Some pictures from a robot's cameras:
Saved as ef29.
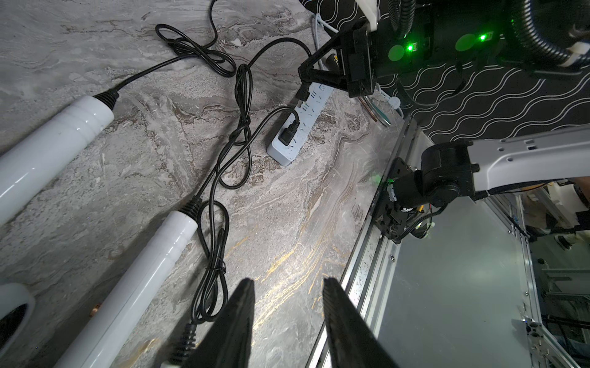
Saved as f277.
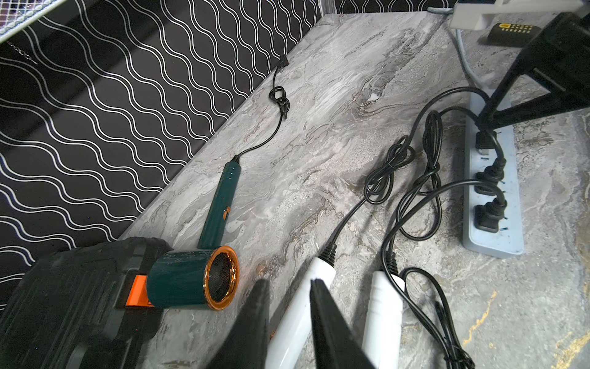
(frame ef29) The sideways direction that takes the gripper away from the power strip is right.
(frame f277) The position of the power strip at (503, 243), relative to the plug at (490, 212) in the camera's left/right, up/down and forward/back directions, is 1.2 cm to the right, 3.1 cm down and 0.0 cm back.
